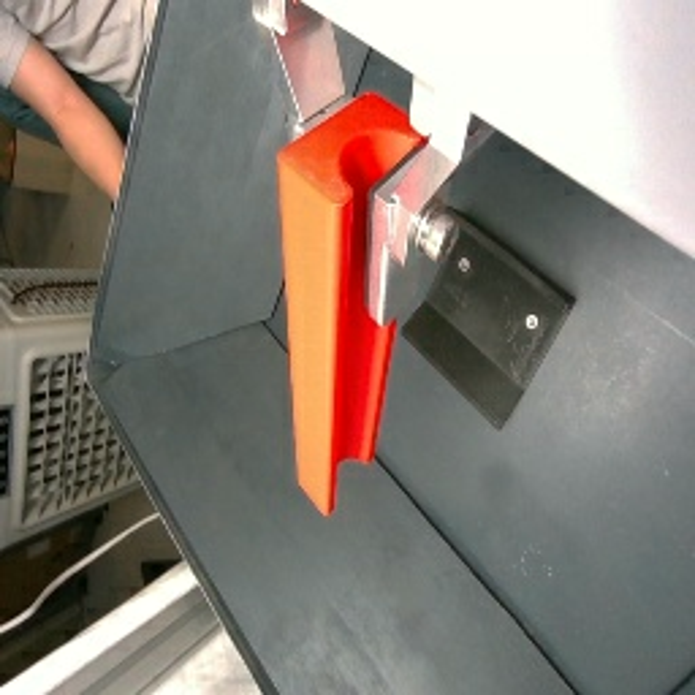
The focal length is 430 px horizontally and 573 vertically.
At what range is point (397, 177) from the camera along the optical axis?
0.343 feet

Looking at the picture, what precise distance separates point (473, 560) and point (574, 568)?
96 mm

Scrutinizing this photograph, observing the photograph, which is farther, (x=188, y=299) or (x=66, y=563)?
(x=66, y=563)

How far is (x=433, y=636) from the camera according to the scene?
42.0 centimetres

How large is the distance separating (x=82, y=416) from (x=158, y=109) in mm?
971

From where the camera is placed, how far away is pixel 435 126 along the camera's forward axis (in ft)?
0.341

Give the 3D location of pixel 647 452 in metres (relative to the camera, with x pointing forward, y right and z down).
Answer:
(0.356, 0.261, 0.067)

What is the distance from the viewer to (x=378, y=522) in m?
0.466

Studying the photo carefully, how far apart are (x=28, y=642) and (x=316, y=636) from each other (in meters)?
3.093

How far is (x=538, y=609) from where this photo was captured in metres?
0.414

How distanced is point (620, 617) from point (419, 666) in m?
0.185

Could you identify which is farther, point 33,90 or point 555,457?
point 33,90

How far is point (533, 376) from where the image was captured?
0.396m

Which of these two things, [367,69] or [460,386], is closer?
[460,386]

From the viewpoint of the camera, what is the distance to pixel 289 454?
0.506 metres

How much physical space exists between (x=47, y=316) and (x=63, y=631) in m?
2.443

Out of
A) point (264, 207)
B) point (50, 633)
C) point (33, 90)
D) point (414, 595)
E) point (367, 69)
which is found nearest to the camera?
point (414, 595)

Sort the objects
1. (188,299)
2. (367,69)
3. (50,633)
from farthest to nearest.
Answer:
(50,633) → (188,299) → (367,69)

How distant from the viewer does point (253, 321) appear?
1.871 feet

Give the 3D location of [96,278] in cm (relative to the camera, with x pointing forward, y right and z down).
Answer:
(134.3, -77.7, -16.6)

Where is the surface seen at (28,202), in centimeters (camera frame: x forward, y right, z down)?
(255.5, -189.6, -66.5)

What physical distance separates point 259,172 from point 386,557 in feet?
1.173

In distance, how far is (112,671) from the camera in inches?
16.32
